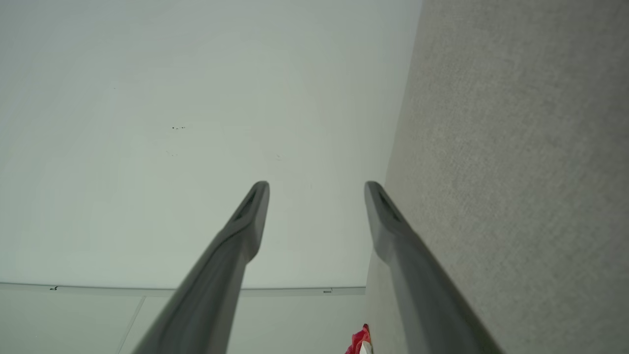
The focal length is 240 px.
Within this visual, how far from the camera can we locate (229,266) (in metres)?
0.071

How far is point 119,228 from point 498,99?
1104 mm

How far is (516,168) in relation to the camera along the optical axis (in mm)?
155

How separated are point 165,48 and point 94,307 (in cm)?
106.3

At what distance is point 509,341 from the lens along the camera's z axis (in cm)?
16.1

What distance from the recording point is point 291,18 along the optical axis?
476mm

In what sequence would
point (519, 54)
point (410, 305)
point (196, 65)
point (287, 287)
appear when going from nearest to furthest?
point (410, 305) < point (519, 54) < point (196, 65) < point (287, 287)

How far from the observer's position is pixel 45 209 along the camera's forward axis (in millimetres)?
787

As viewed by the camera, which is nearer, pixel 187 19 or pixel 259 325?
pixel 187 19

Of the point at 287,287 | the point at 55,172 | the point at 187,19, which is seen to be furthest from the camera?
the point at 287,287

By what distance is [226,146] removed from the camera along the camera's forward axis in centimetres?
65.0

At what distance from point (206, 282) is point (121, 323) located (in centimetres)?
120.2

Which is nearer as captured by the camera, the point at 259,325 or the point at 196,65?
the point at 196,65

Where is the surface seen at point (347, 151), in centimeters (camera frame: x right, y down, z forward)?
(9.2, -6.5, 64.8)

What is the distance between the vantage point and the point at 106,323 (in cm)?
86.9

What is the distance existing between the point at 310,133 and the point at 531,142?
1.662 ft

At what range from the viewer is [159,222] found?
2.704 ft

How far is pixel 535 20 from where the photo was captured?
136 millimetres

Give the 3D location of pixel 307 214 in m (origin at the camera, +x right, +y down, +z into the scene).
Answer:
(-0.019, 0.129, 0.790)

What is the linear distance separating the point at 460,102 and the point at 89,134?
86.0cm

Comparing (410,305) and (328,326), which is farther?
(328,326)

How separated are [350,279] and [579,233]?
98.3 centimetres

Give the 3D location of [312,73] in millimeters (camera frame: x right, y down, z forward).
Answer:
(-1, -227, 536)
